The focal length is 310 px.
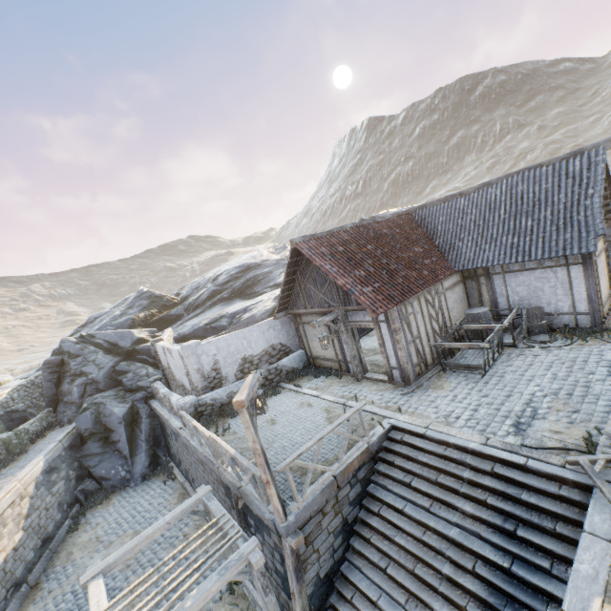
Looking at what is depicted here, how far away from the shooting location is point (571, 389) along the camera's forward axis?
8078 mm

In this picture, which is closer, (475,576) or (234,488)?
(475,576)

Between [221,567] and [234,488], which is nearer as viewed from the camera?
[221,567]

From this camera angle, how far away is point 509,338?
11.7m

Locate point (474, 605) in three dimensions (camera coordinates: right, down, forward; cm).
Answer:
(311, 554, 564)

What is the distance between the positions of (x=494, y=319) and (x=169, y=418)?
594 inches

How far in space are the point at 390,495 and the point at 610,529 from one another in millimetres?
4222

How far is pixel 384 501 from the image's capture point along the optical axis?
7785mm

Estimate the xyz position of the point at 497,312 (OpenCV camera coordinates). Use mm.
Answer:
(8009, 298, 12719)

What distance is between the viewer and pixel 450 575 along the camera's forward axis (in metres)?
6.06

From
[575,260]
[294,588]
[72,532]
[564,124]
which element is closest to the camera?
[294,588]

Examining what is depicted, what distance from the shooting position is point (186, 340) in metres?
22.3

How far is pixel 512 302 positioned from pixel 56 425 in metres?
24.6

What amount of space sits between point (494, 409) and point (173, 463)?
15.2 metres

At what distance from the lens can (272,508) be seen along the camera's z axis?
22.5 feet

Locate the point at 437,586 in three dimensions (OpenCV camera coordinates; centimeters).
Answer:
(264, 561, 609)

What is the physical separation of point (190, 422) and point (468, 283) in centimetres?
1254

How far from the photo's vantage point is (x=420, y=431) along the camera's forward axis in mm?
8188

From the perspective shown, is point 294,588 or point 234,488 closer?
point 294,588

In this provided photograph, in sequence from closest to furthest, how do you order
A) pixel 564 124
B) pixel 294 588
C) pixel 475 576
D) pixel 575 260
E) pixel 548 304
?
pixel 475 576 < pixel 294 588 < pixel 575 260 < pixel 548 304 < pixel 564 124

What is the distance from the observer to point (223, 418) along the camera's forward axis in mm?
12484

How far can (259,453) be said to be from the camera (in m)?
6.33

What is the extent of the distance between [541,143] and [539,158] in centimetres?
829
